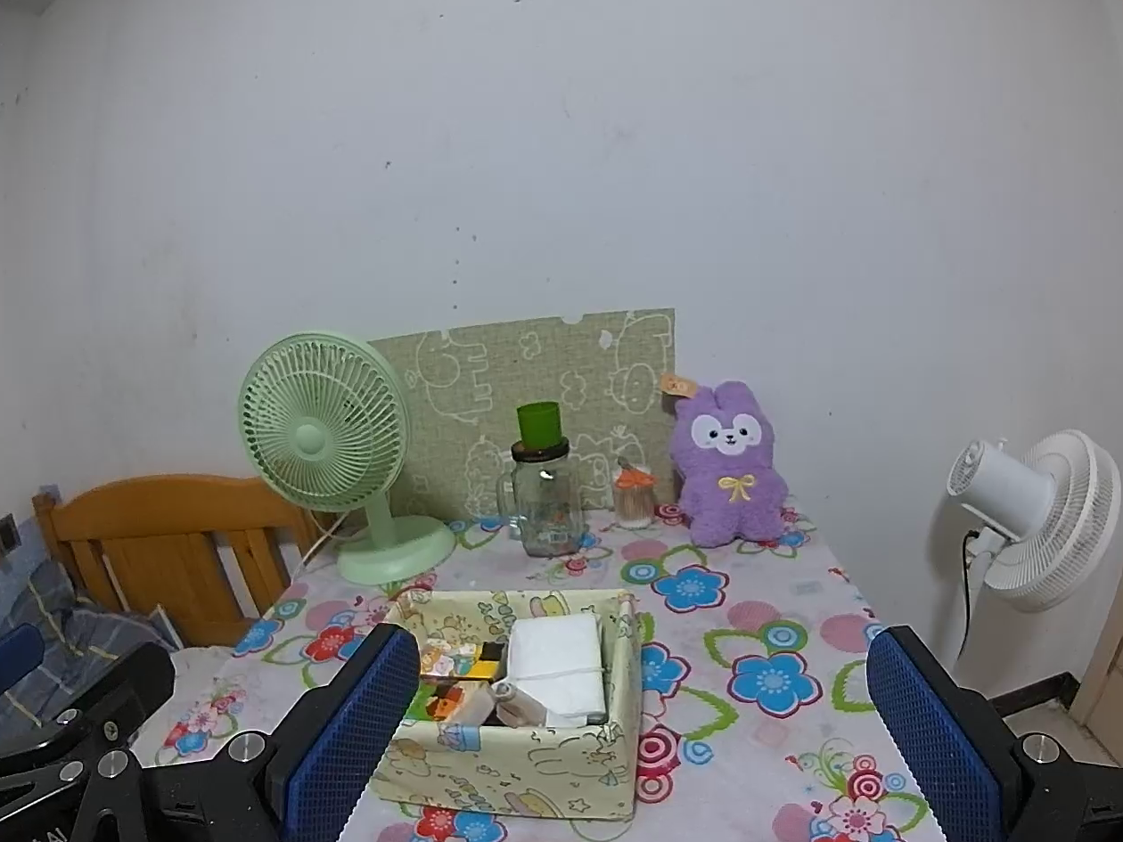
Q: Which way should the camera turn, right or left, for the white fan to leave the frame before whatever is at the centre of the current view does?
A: Left.
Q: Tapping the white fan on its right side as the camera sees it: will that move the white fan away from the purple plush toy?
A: No.
